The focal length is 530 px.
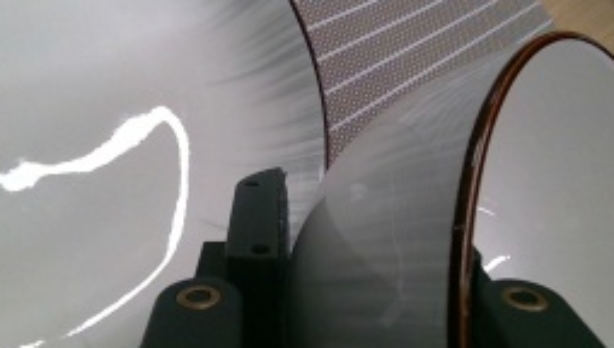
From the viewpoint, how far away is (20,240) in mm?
125

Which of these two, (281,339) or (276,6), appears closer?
(281,339)

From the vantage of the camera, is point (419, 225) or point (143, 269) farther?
point (143, 269)

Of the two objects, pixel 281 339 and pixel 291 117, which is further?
pixel 291 117

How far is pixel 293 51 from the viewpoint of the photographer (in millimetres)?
159

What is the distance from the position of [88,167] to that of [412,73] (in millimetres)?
143

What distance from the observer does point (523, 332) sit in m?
0.066

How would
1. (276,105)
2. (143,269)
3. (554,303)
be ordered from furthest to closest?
1. (276,105)
2. (143,269)
3. (554,303)

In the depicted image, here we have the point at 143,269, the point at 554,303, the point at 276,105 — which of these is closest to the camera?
the point at 554,303

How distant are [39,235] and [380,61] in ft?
0.486

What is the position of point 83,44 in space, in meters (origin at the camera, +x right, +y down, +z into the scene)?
(-0.065, -0.038, 0.149)

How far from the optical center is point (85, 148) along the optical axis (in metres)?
0.141

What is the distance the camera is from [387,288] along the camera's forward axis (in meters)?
0.074

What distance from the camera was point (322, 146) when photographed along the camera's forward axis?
150mm

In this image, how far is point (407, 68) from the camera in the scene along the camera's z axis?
22.8 cm

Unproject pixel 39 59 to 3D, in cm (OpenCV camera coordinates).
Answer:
(-7.4, -3.2, 14.2)

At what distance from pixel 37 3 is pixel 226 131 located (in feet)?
0.211

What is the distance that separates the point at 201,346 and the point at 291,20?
11.9 centimetres

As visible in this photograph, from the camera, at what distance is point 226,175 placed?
154 mm

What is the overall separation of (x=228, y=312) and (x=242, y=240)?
0.017 meters

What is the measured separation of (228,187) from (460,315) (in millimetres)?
97

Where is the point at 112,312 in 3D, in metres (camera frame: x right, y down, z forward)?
(-0.050, 0.035, 0.130)

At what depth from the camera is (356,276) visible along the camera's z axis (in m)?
0.079
